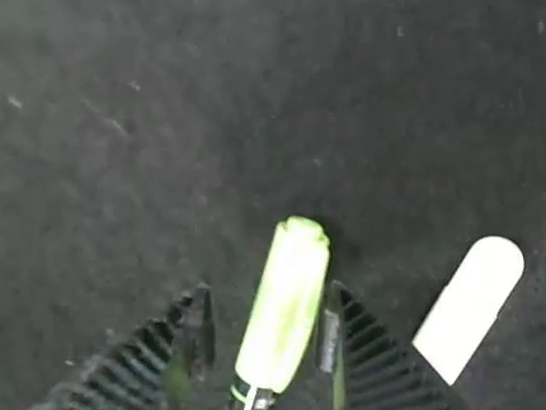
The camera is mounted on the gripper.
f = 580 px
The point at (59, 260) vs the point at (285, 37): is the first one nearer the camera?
No
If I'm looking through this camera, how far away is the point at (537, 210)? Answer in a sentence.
The camera's distance to the point at (537, 210) comes out to 0.131 m.
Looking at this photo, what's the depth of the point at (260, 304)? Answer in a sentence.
The distance between the lens and the point at (260, 304) is 0.138 m.
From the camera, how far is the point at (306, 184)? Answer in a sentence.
The point at (306, 184) sits 0.137 m from the camera.
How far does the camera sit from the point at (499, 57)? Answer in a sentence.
The point at (499, 57) sits 0.125 m from the camera.
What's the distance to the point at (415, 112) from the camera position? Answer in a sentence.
The distance from the camera to the point at (415, 112) is 0.130 m.
